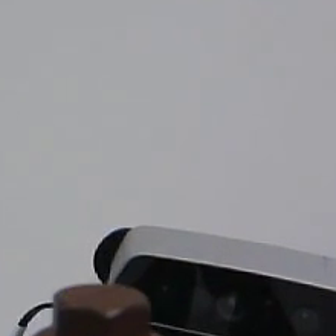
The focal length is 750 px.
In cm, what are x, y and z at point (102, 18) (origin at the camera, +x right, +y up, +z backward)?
(-4.8, 11.1, -56.2)

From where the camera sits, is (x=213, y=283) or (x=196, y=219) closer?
(x=213, y=283)

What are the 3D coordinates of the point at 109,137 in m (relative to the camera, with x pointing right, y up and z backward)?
(-0.045, 0.023, -0.578)

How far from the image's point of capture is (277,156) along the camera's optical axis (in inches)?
22.16

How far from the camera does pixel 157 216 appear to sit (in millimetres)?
583

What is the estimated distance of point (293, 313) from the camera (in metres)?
0.210

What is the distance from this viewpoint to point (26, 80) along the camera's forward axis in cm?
58.0

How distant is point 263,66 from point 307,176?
0.086m

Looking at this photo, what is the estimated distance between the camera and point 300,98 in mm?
553

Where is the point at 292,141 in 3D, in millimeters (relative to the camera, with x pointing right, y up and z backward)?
(89, 19, -559)

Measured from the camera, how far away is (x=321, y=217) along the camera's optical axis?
0.566m

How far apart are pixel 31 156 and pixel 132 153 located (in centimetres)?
8.1

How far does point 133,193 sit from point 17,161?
0.097 metres

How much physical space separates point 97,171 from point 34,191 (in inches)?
2.16

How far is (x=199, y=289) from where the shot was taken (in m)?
0.212

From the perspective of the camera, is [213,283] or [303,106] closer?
[213,283]

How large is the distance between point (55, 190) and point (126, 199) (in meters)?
0.057

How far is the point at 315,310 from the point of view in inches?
8.20

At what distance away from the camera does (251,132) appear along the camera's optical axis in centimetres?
56.3

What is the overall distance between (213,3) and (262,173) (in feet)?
0.419
